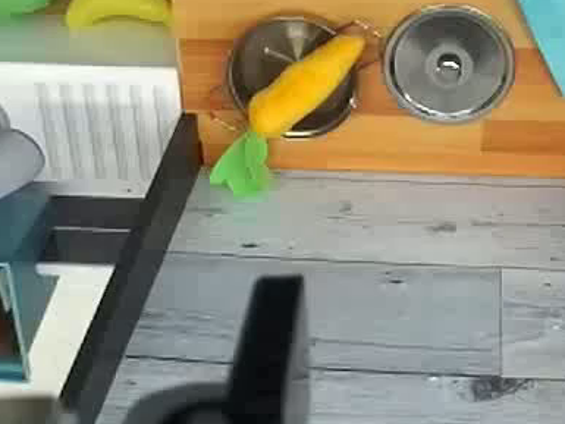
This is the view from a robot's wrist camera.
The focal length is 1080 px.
pixel 15,3 observed depth: 88.8 centimetres
viewer distance to the yellow banana at pixel 119,3: 89.4 centimetres
pixel 490,22 z distance from camera: 75.5 centimetres
